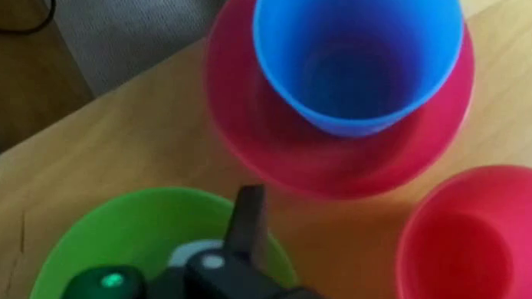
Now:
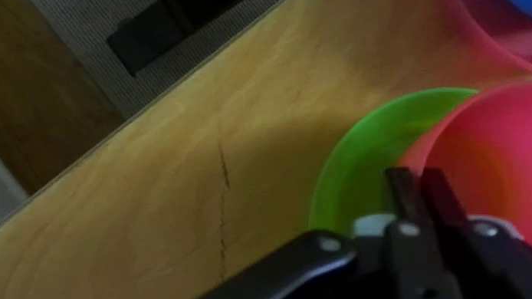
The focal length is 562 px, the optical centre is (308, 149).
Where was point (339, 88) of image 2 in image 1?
[139, 176]
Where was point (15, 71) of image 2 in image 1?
hidden
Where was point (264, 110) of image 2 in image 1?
[69, 186]
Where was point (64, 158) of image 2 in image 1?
hidden
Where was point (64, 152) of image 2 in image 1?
hidden
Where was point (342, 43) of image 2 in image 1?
[150, 135]
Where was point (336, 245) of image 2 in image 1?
on the gripper
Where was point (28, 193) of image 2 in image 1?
hidden
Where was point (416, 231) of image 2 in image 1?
on the gripper
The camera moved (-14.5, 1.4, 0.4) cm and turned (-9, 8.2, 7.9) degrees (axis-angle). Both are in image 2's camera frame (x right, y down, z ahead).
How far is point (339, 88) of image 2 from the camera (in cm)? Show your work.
Same point in image 1: (139, 176)
Lens distortion: small
Corrected for the turn = (139, 176) rotated by (9, -8.2, -7.9) degrees = (46, 117)
Parallax in x = 46 - 339 = -293 px
Pixels from centre = 46 - 308 = -262 px
Depth = (focal length * move right - pixels from centre * move ahead) / parallax = (562 * (-14.5) - (-262) * 0.4) / (-293) = (-8149 - (-104.8)) / (-293) = -8044.2 / (-293) = 27.5 cm
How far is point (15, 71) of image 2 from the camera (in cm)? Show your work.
Same point in image 1: hidden, so can't triangulate
Depth: about 102.6 cm
